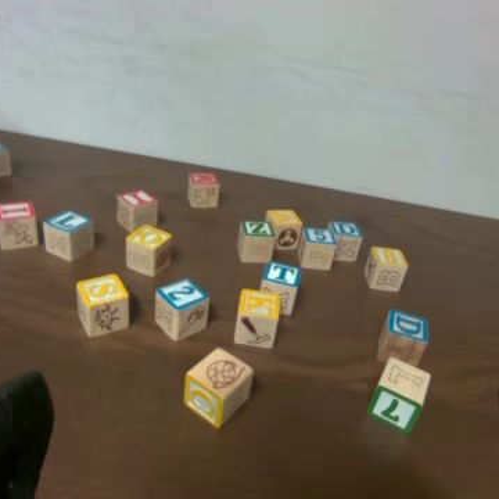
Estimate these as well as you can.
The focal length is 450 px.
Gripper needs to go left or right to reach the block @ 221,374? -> left
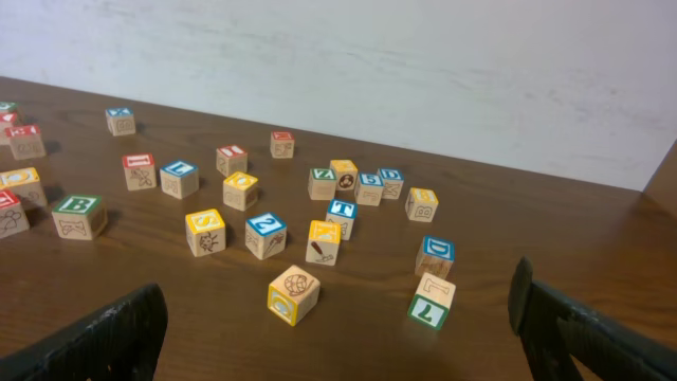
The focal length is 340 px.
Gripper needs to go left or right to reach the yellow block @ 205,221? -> left
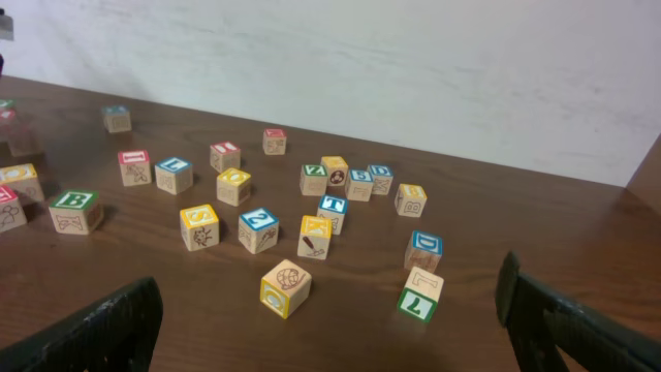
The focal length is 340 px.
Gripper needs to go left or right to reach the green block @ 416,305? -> right
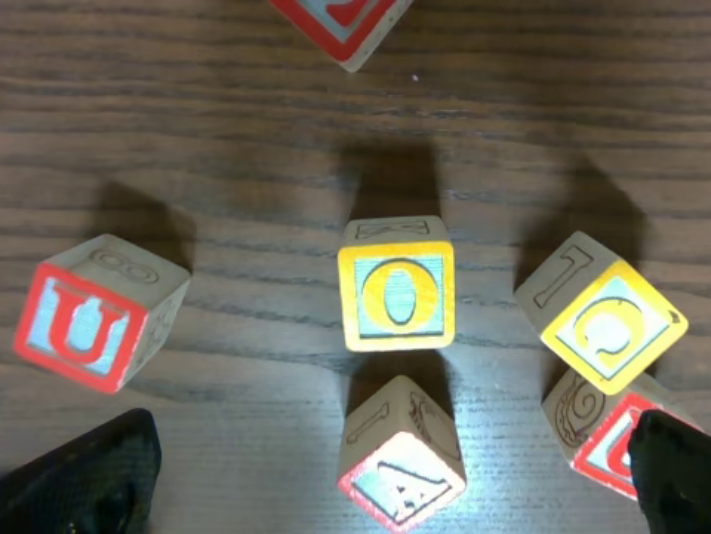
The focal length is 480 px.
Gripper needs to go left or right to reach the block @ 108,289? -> left
